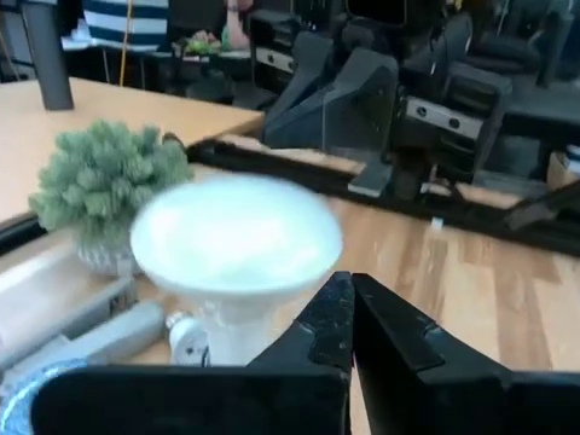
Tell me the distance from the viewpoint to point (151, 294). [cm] About 37.6 cm.
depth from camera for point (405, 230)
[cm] About 52.2 cm.
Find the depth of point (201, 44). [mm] About 2229 mm.
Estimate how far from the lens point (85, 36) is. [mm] About 2125 mm.
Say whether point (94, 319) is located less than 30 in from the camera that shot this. Yes.
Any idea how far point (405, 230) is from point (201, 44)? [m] About 2.082 m.
